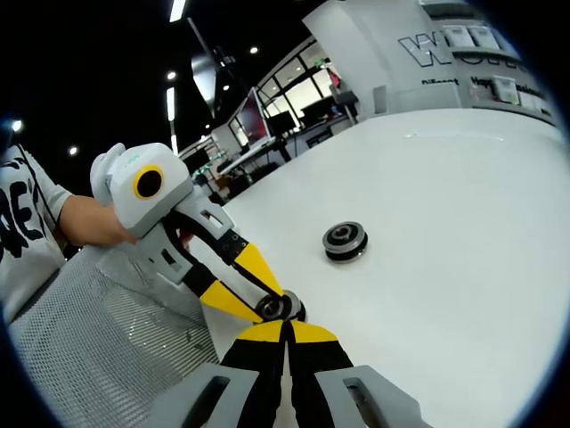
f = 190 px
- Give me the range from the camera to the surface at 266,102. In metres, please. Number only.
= 3.70
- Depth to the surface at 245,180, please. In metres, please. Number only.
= 3.19
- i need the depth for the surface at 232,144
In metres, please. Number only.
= 4.66
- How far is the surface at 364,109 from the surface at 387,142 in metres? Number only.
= 2.06
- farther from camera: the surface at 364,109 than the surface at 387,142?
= Yes.
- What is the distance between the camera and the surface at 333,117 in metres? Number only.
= 2.05
